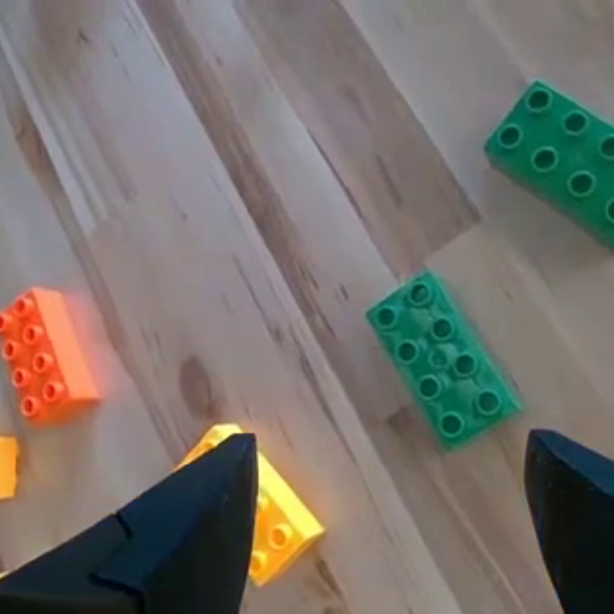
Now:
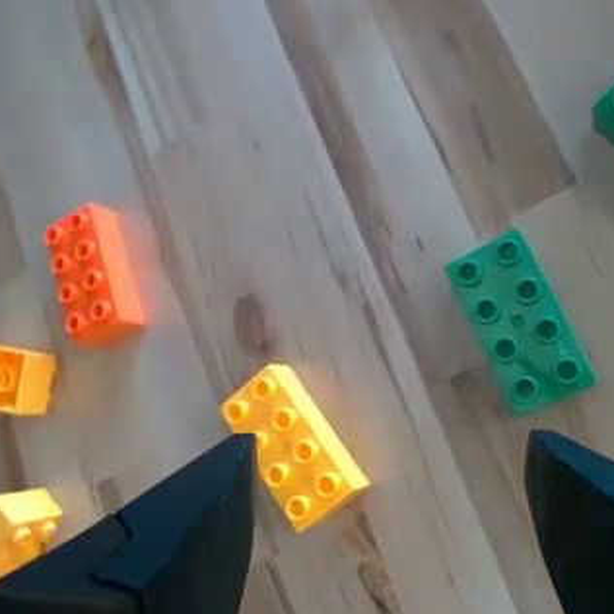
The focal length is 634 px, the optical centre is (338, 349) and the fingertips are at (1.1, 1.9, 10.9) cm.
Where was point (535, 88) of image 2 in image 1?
[431, 131]
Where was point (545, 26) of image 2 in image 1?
[433, 73]
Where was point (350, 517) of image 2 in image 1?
[309, 565]
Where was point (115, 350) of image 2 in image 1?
[72, 427]
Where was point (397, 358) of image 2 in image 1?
[336, 404]
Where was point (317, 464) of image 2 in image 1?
[269, 517]
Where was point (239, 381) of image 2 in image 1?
[191, 443]
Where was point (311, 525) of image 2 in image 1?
[271, 578]
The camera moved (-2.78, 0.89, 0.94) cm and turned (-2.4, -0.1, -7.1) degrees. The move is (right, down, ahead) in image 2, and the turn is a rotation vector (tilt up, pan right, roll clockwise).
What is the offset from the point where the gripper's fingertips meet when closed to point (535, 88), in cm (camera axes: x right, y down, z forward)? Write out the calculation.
In image 1: (431, 131)
Lens distortion: small
Corrected for the turn = (431, 131) rotated by (2.4, 0.1, 7.1) degrees = (462, 114)
Parallax in x = 462 - 535 = -73 px
Pixels from centre = 462 - 338 = 124 px
Depth = (focal length · move right - pixels from centre · move ahead) / parallax = (634 · (-2.78) - 124 · 0.94) / (-73) = (-1762.52 - 116.56) / (-73) = -1879.08 / (-73) = 25.7 cm
Right of the camera = (x - centre x) · depth / focal length = (535 - 338) · 25.7 / 634 = 8.0 cm
Down from the camera = (y - centre y) · depth / focal length = (88 - 349) · 25.7 / 634 = -10.6 cm
From the fingertips = (right, down, depth) - fingertips = (8.0, -10.6, 25.7) - (1.1, 1.9, 10.9) = (6.9, -12.5, 14.8) cm
Between the fingers? no
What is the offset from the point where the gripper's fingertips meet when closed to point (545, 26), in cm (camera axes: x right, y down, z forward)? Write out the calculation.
In image 1: (433, 73)
Lens distortion: small
Corrected for the turn = (433, 73) rotated by (2.4, 0.1, 7.1) degrees = (472, 55)
Parallax in x = 472 - 545 = -73 px
Pixels from centre = 472 - 338 = 134 px
Depth = (focal length · move right - pixels from centre · move ahead) / parallax = (634 · (-2.78) - 134 · 0.94) / (-73) = (-1762.52 - 125.96) / (-73) = -1888.48 / (-73) = 25.9 cm
Right of the camera = (x - centre x) · depth / focal length = (545 - 338) · 25.9 / 634 = 8.5 cm
Down from the camera = (y - centre y) · depth / focal length = (26 - 349) · 25.9 / 634 = -13.2 cm
From the fingertips = (right, down, depth) - fingertips = (8.5, -13.2, 25.9) - (1.1, 1.9, 10.9) = (7.4, -15.1, 15.0) cm
Between the fingers? no
